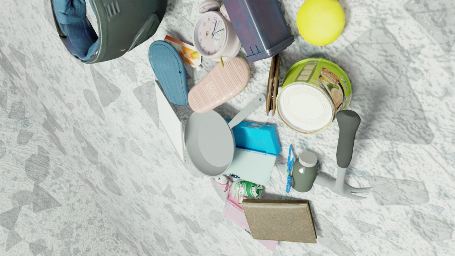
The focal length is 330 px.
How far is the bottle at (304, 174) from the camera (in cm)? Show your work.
Edges: (309, 151), (300, 192)
Actual size across the view ≈ 10.7 cm
Apparent size = sqrt((309 - 300)^2 + (192 - 151)^2) = 42 px
Depth = focal length * actual size / apparent size = 330 * 10.7 / 42 = 84.1 cm
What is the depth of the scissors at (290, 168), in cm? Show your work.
Edges: (291, 147), (285, 190)
Actual size across the view ≈ 11.4 cm
Apparent size = sqrt((291 - 285)^2 + (190 - 147)^2) = 43 px
Depth = focal length * actual size / apparent size = 330 * 11.4 / 43 = 87.5 cm
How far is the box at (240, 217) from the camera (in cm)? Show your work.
Edges: (227, 189), (273, 249)
Actual size across the view ≈ 26.3 cm
Apparent size = sqrt((273 - 227)^2 + (249 - 189)^2) = 76 px
Depth = focal length * actual size / apparent size = 330 * 26.3 / 76 = 114.2 cm
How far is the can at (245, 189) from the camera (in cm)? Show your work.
Edges: (231, 185), (261, 192)
Actual size across the view ≈ 10.0 cm
Apparent size = sqrt((261 - 231)^2 + (192 - 185)^2) = 31 px
Depth = focal length * actual size / apparent size = 330 * 10.0 / 31 = 106.5 cm
